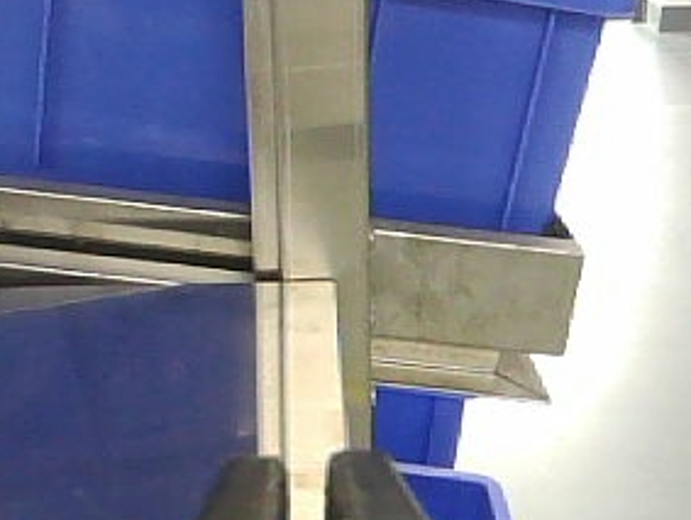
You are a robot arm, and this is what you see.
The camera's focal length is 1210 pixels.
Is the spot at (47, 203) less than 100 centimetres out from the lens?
Yes.
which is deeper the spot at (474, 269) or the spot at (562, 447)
spot at (562, 447)
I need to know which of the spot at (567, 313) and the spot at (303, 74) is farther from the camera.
spot at (567, 313)
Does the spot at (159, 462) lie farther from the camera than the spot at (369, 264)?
No.
